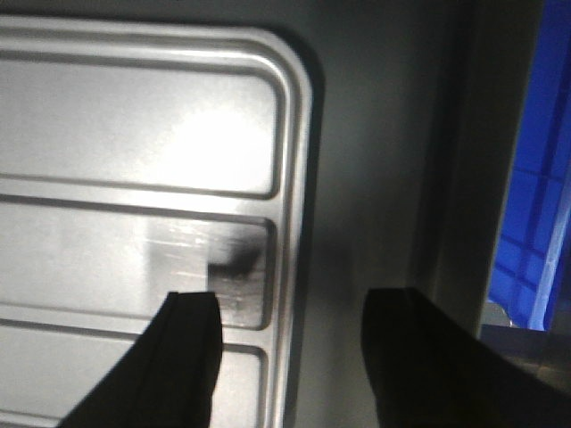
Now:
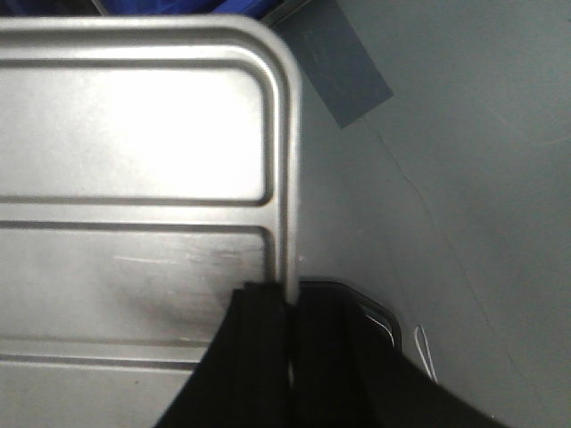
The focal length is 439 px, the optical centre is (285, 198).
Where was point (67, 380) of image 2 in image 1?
[67, 346]
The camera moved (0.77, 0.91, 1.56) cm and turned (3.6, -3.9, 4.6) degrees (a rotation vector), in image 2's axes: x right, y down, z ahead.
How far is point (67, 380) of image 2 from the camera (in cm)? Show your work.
In image 1: (67, 346)
Lens distortion: small
Corrected for the turn = (67, 346) rotated by (-3.6, 3.9, -4.6) degrees = (112, 388)
Shift in x = 112 - 67 = 45 px
Pixels from centre = 112 - 285 = -173 px
Depth = (focal length · move right - pixels from centre · move ahead) / shift = (439 · 0.77 - (-173) · 1.56) / 45 = (338.03 - (-269.88)) / 45 = 607.91 / 45 = 13.5 cm
